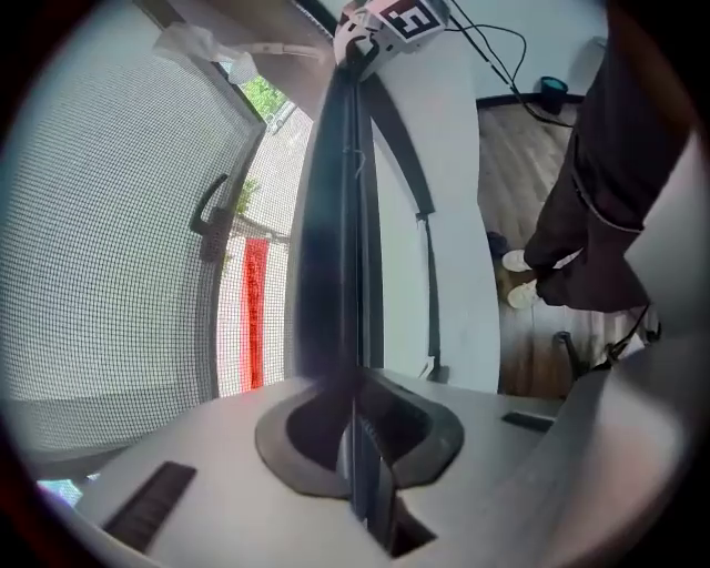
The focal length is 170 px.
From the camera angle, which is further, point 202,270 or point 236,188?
point 236,188

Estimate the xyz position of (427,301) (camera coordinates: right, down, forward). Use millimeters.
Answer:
(381, 94, 850)

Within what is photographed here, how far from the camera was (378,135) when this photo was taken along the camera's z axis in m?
0.463

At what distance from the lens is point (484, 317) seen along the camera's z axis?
71.5cm

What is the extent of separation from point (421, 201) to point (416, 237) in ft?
0.675

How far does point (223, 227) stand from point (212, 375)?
30.4 centimetres

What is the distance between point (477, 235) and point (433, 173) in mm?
421

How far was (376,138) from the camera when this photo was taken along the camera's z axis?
0.471 m

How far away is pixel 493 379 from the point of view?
63.3cm

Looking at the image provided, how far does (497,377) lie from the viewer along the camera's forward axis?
0.625 m

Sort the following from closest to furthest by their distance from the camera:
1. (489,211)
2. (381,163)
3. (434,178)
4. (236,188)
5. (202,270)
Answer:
(202,270) < (236,188) < (381,163) < (434,178) < (489,211)

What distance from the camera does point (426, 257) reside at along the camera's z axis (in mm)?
885

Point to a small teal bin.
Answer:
(553, 85)

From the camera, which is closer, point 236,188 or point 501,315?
point 236,188

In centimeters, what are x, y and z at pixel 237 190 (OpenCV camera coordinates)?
(-28.0, -22.2, 31.9)

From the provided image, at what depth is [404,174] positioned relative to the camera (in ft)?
2.110

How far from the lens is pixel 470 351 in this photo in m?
0.717

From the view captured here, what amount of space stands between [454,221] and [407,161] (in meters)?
0.470
